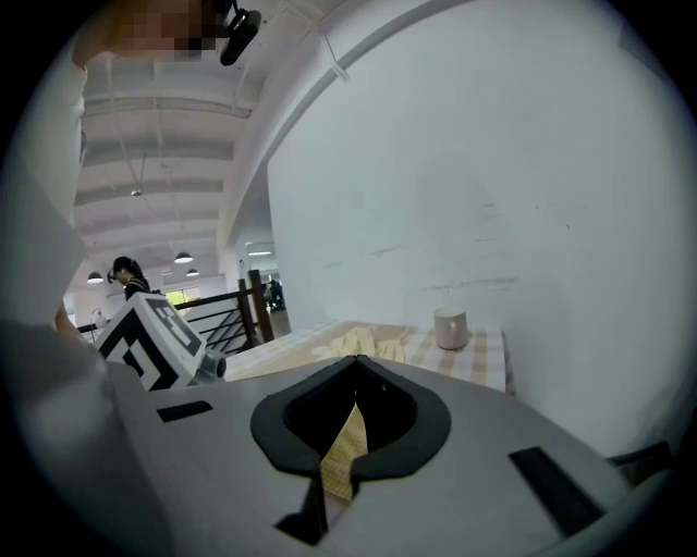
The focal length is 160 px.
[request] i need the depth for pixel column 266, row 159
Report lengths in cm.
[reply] 119.5 cm or so.
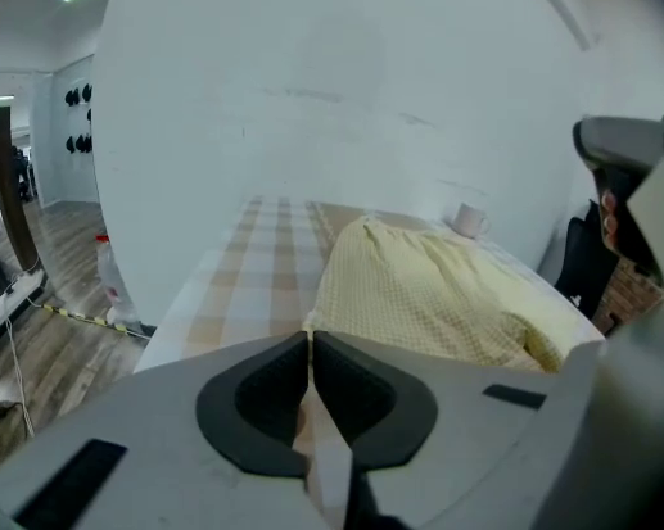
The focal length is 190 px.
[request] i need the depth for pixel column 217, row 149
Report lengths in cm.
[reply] 39.3 cm or so.
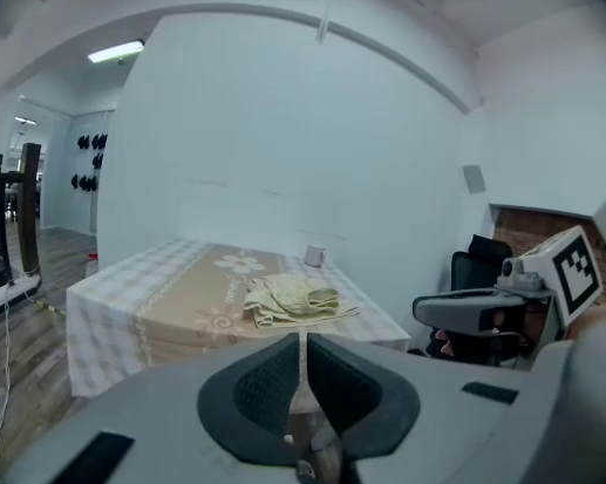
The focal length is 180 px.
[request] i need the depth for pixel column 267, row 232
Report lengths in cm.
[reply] 84.4 cm or so.
